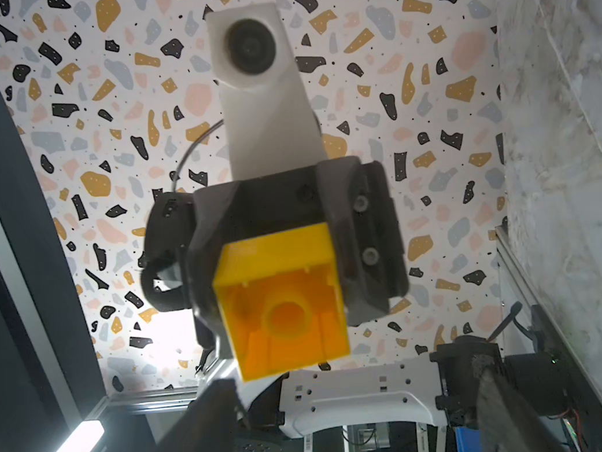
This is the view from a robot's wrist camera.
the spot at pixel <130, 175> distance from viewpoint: 84.9 centimeters
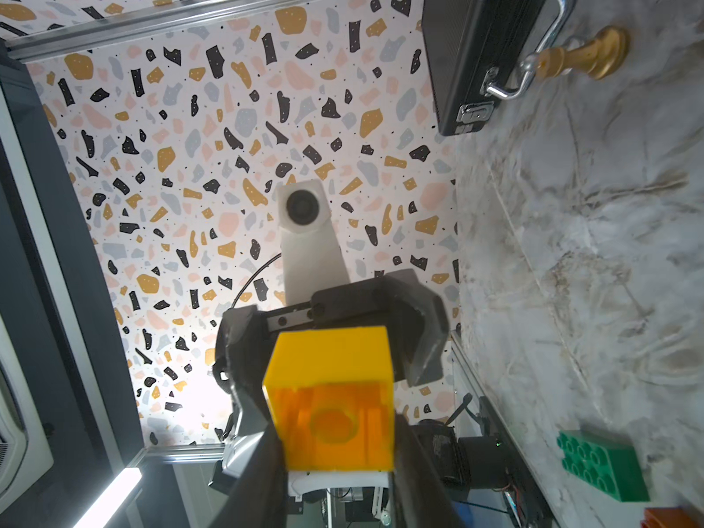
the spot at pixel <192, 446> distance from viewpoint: 90.5 centimeters
